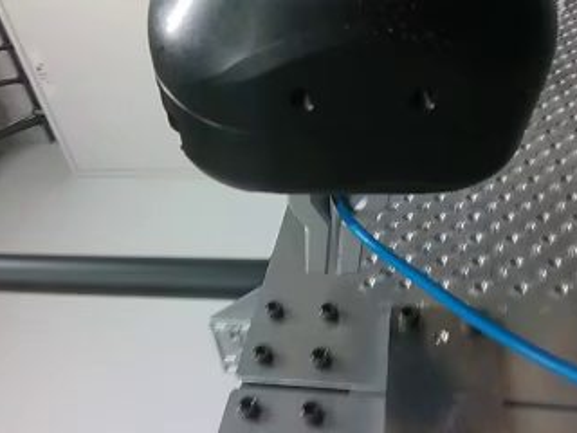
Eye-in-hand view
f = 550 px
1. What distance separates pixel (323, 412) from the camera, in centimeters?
24.9 centimeters.
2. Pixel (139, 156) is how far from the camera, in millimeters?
1680 millimeters.
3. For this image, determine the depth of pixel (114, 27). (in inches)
56.0 inches.
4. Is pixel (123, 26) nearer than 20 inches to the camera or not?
Nope.
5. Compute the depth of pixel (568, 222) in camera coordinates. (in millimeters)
325 millimeters.
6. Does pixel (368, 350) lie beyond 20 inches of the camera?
Nope.
